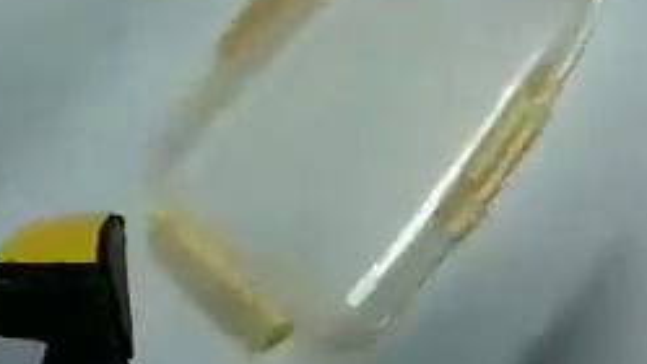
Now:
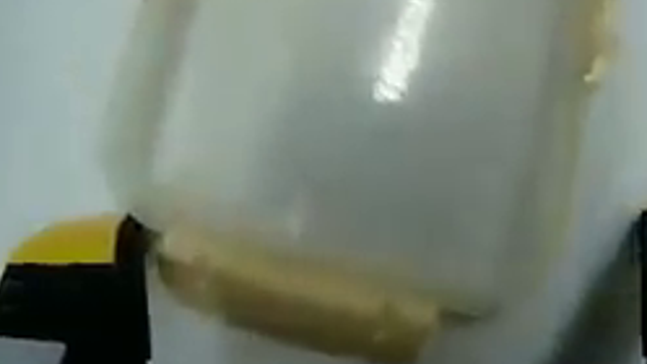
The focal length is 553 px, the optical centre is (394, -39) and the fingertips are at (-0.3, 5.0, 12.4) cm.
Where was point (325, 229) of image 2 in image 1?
[257, 253]
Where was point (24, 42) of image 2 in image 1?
[123, 65]
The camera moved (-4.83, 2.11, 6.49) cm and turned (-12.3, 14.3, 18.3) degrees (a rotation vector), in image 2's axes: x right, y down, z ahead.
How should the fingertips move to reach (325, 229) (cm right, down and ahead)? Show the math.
Same point in image 1: (257, 253)
Lens distortion: noticeable, but triangulation still works here
With the camera's turn undone = (257, 253) rotated by (12.3, -14.3, -18.3) degrees = (203, 179)
Parallax in x = 203 − 325 = -122 px
Pixels from centre = 203 − 394 = -191 px
Depth = (focal length × move right − pixels from centre × move ahead) / parallax = (553 × (-4.83) − (-191) × 6.49) / (-122) = (-2670.99 − (-1239.59)) / (-122) = -1431.4 / (-122) = 11.7 cm
Right of the camera ≈ -1.6 cm
Down from the camera ≈ 6.2 cm
Offset = (right, down, depth) − fingertips = (-1.6, 6.2, 11.7) − (-0.3, 5.0, 12.4) = (-1.3, 1.2, -0.7) cm
Between the fingers? maybe
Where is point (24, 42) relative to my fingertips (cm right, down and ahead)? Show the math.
Same point in image 1: (123, 65)
Lens distortion: too large to triangulate
Depth by eye ≈ 13.3 cm
Right of the camera ≈ -10.7 cm
Down from the camera ≈ 2.4 cm
Offset = (right, down, depth) − fingertips = (-10.7, 2.4, 13.3) − (-0.3, 5.0, 12.4) = (-10.4, -2.6, 0.9) cm
Between the fingers? no
